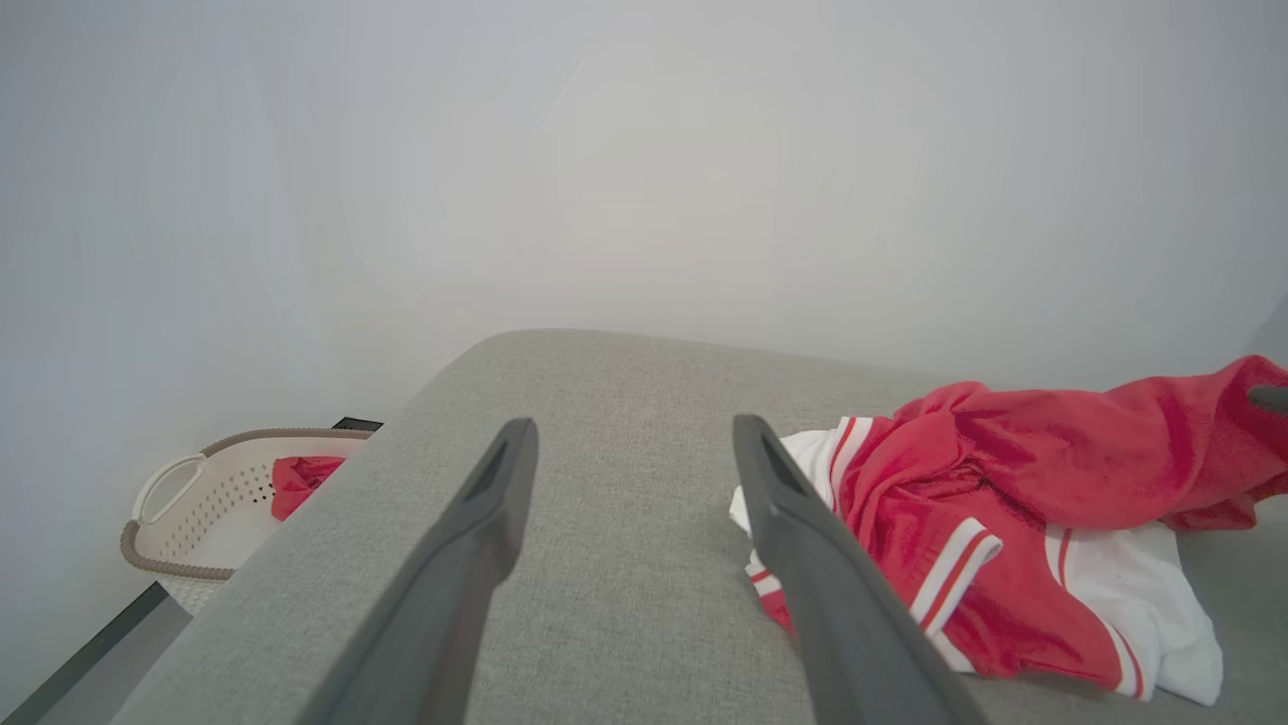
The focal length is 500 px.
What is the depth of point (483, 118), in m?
0.617
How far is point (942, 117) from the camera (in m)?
0.538
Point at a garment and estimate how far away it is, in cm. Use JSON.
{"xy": [1006, 502], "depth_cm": 26.9}
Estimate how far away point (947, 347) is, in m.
0.676
